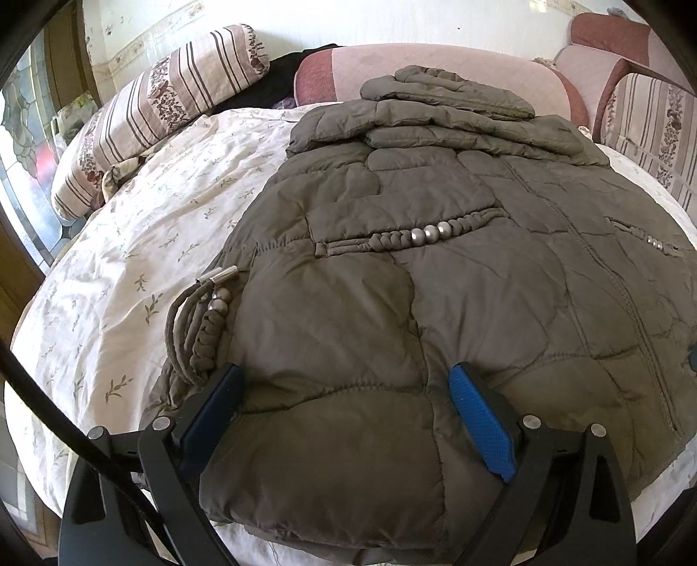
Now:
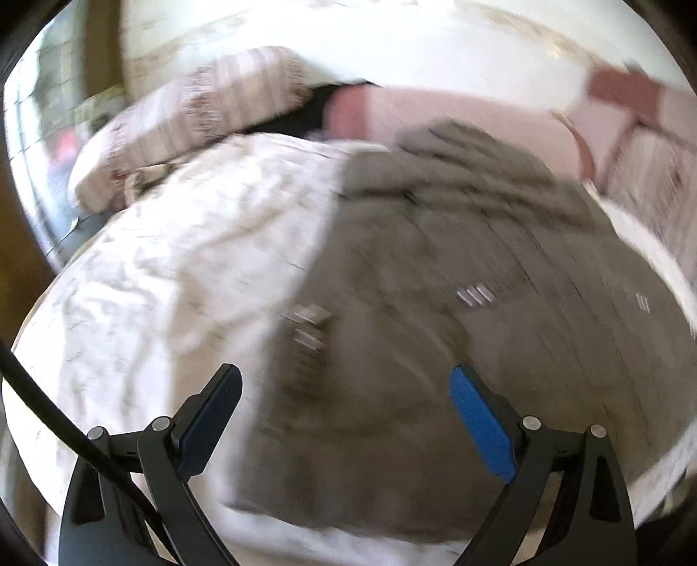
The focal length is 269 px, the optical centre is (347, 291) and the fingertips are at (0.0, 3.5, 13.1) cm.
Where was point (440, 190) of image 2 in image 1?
[399, 129]
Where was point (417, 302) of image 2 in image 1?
[354, 249]
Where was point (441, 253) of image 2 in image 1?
[393, 193]
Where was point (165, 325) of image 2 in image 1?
[109, 305]
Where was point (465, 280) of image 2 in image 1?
[422, 219]
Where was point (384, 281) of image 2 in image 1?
[314, 227]
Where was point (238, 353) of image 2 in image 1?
[163, 325]
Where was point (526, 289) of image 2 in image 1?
[505, 226]
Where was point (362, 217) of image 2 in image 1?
[306, 166]
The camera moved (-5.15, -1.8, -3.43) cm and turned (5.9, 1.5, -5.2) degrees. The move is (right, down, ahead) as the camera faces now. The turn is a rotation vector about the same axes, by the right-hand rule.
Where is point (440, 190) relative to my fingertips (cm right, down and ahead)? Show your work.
In image 1: (399, 129)
Lens distortion: large, but it has little effect on this depth
Corrected for the turn = (399, 129) rotated by (-5.9, -1.5, 5.2) degrees = (402, 170)
Shift in x = 402 - 440 = -38 px
Pixels from centre = 402 - 347 = 55 px
Depth = (focal length * move right - pixels from centre * move ahead) / shift = (269 * (-5.15) - 55 * (-3.43)) / (-38) = (-1385.35 - (-188.65)) / (-38) = -1196.7 / (-38) = 31.5 cm
Right of the camera: about 12.1 cm
Down from the camera: about -13.1 cm
From the fingertips = (right, down, depth) - fingertips = (12.1, -13.1, 31.5) - (0.0, 3.5, 13.1) = (12.1, -16.6, 18.4) cm
Between the fingers? no
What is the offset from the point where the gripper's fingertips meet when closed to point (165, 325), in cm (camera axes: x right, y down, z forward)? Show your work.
In image 1: (109, 305)
Lens distortion: too large to triangulate
Estimated depth: about 18.2 cm
Right of the camera: about -14.9 cm
Down from the camera: about 2.8 cm
From the fingertips = (right, down, depth) - fingertips = (-14.9, 2.8, 18.2) - (0.0, 3.5, 13.1) = (-14.9, -0.7, 5.1) cm
Between the fingers? no
